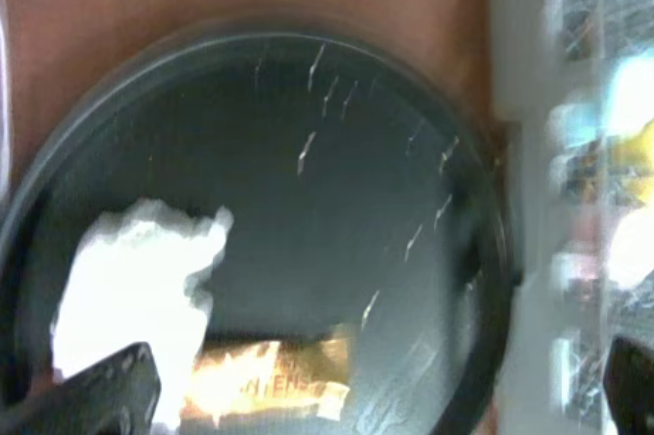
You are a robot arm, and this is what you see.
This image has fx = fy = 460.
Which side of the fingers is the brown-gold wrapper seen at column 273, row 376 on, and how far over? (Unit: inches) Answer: Left 2.7 inches
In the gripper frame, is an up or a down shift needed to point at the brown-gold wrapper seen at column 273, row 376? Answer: Down
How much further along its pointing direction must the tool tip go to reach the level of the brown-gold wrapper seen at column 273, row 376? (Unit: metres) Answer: 0.134 metres
